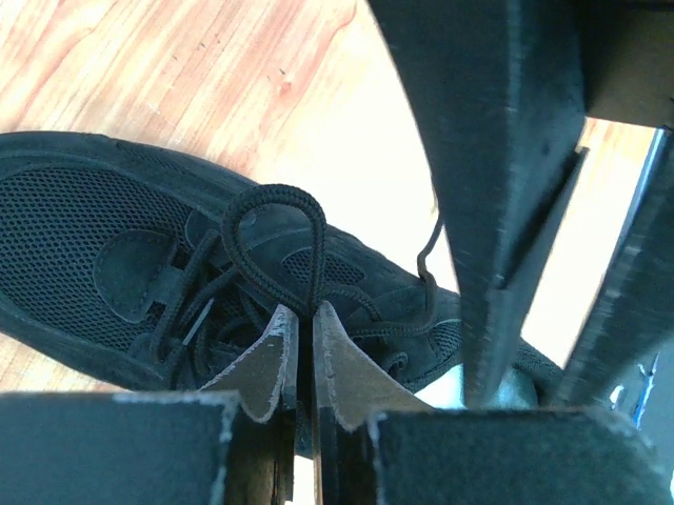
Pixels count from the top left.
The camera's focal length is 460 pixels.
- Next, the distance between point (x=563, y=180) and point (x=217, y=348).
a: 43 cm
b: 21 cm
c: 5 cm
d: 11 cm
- d
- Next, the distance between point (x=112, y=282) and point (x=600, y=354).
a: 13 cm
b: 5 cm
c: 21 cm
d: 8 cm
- a
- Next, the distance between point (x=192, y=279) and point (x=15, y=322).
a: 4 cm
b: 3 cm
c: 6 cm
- c
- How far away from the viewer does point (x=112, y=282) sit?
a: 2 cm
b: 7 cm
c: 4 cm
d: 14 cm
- d
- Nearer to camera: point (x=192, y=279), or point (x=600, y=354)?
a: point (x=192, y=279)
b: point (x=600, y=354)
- b
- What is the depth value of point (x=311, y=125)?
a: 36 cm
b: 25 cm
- b
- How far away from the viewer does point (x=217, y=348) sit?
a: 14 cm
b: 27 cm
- a
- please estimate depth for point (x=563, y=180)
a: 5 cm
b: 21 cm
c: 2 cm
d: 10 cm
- d
